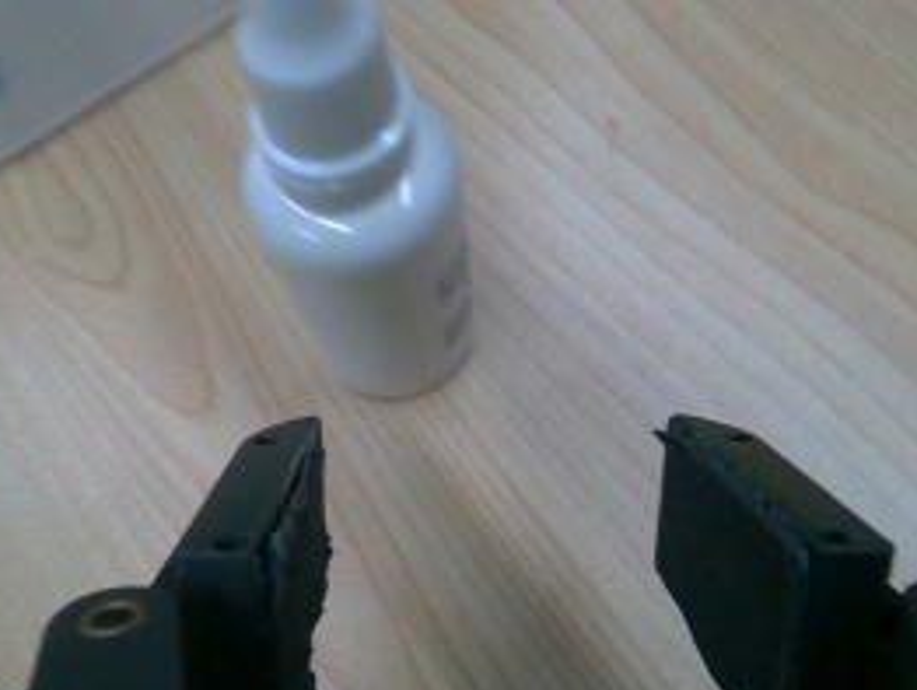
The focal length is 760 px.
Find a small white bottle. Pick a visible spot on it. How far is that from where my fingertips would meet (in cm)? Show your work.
Where the fingertips would meet: pixel (489, 478), depth ≈ 11.2 cm
Small white bottle: pixel (365, 197), depth ≈ 9.4 cm
Ahead = object depth − fingertip depth = 9.4 − 11.2 = -1.8 cm
Right of the fingertips ≈ -1.7 cm
Down from the fingertips ≈ -3.6 cm
Total distance = √(ahead² + right² + down²) = √((-1.8)² + (-1.7)² + (-3.6)²) = 4.4 cm
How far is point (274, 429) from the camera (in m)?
0.10
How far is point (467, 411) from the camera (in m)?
0.14
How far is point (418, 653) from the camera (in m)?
0.13
